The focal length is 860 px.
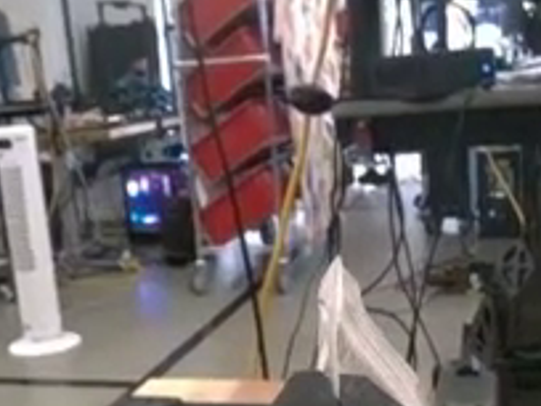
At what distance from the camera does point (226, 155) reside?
3762 mm

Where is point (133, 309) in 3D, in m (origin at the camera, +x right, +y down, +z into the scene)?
(-0.665, 0.519, 4.138)

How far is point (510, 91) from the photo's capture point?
104.0 centimetres

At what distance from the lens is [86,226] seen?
195.29 inches

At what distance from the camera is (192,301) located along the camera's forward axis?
13.856 feet

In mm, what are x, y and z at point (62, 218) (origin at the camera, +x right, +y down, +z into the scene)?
(-1152, 94, 4737)

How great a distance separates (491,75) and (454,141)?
3.60 inches

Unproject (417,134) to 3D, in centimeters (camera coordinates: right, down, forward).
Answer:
(18.7, -8.6, 110.7)

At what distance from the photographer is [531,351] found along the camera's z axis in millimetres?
655

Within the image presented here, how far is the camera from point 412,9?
110.6 cm

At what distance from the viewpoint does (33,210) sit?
3.569 m

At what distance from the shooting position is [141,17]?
17.820 feet

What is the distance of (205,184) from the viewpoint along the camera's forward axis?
3.907 m
